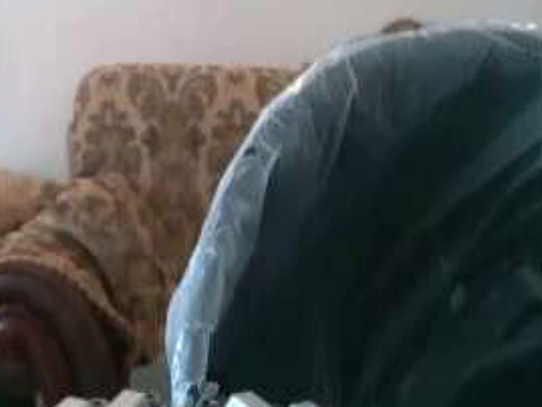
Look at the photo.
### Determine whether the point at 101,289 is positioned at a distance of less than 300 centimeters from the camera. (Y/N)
Y

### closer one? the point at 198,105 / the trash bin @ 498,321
The trash bin @ 498,321, I think.

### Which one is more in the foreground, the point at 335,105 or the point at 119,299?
Pretty sure it's the point at 335,105.

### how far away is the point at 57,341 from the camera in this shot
Roughly 131 centimeters.

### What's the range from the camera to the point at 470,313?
Roughly 28 centimeters.

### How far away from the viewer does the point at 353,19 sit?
I'd estimate 215 centimeters.

